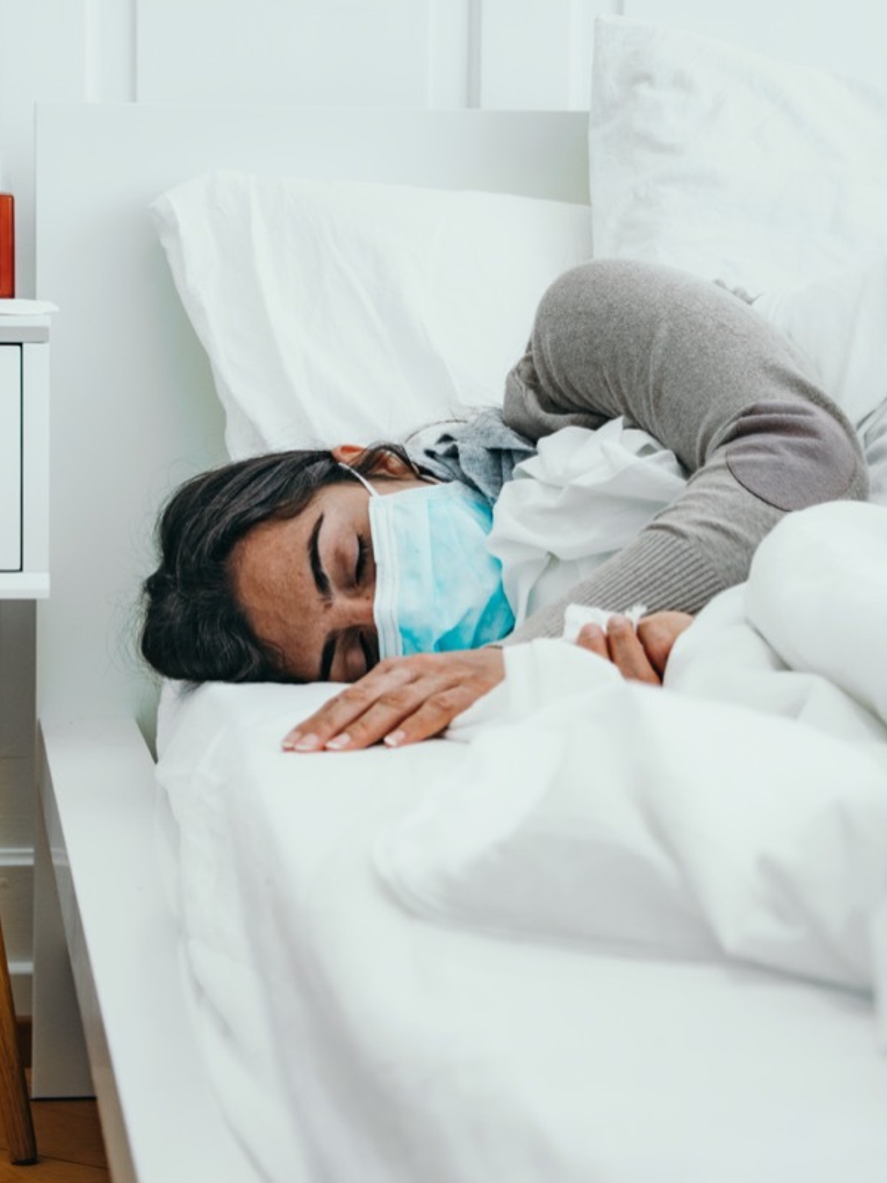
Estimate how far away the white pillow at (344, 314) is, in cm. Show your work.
Edge pixels: (176, 292), (589, 246)
Physical span: about 35.1 cm
Apparent span = sqrt((589 - 176)^2 + (292 - 246)^2) = 416 px
Focal length: about 1520 px
Depth = focal length * physical span / apparent span = 1520 * 35.1 / 416 = 128.2 cm
